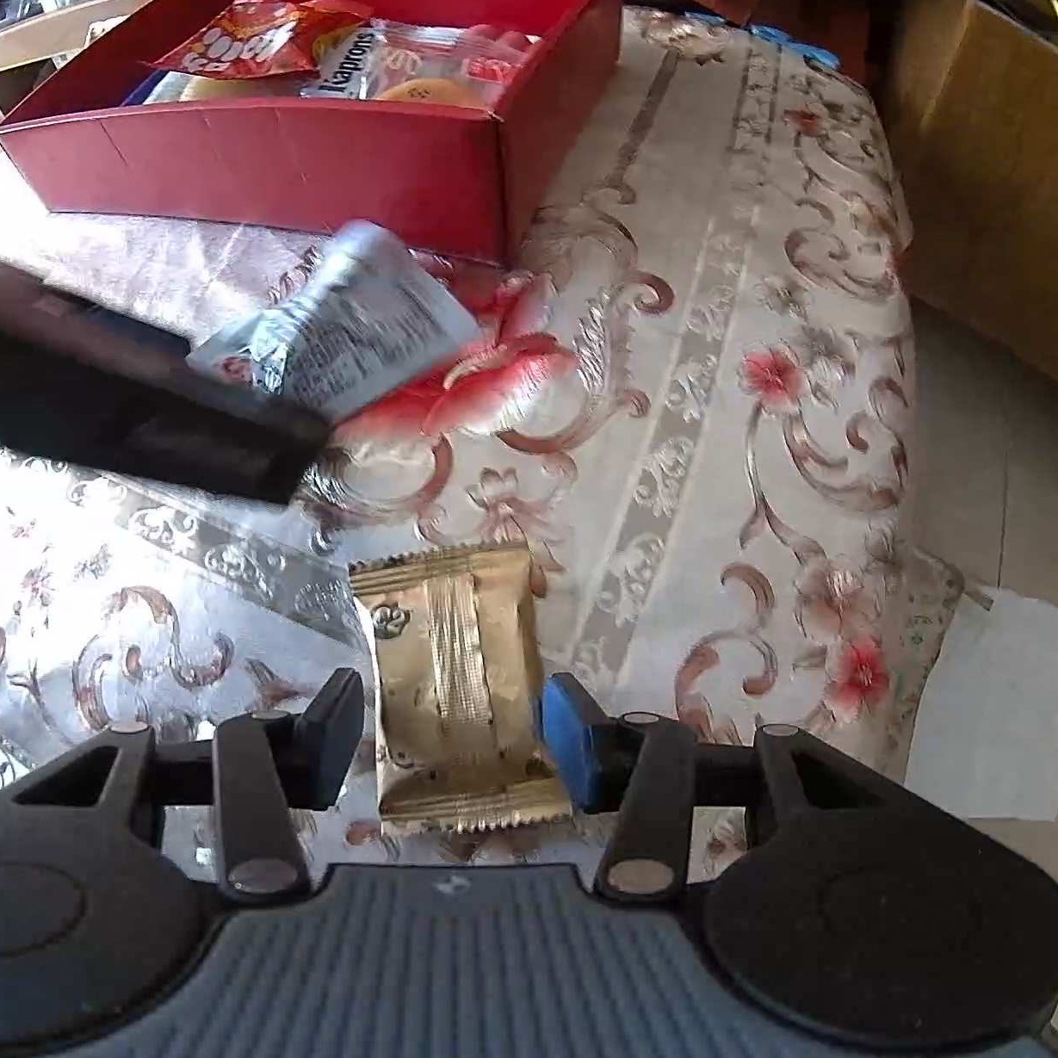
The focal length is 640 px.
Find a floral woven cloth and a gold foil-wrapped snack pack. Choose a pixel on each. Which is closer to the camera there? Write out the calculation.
Floral woven cloth: pixel (682, 399), depth ~ 19.5 cm
Gold foil-wrapped snack pack: pixel (452, 616), depth ~ 15.0 cm
Depths: 15.0 < 19.5
Answer: gold foil-wrapped snack pack
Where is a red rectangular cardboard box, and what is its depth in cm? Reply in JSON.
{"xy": [452, 177], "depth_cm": 18.5}
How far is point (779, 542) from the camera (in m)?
0.18
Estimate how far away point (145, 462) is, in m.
0.10
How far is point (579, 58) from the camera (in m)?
0.20
